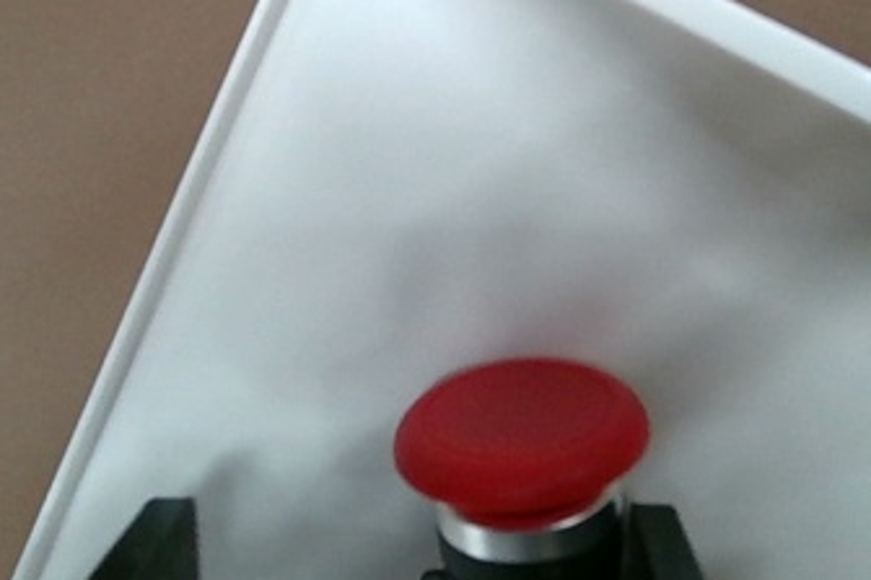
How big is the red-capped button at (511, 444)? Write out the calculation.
True span ≈ 3.8 cm
Opposite edges: (395, 444), (646, 444)
Span in pixels = 646 − 395 = 251 px
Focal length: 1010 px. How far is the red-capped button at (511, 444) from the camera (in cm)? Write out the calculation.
Distance = focal length × true span ÷ span in pixels = 1010 × 3.8 ÷ 251 = 15.3 cm
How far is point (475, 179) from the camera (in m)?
0.17
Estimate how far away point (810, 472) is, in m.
0.17
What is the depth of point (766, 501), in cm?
17.4
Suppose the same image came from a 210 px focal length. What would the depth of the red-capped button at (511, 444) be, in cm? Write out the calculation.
Distance = focal length × true span ÷ span in pixels = 210 × 3.8 ÷ 251 = 3.2 cm
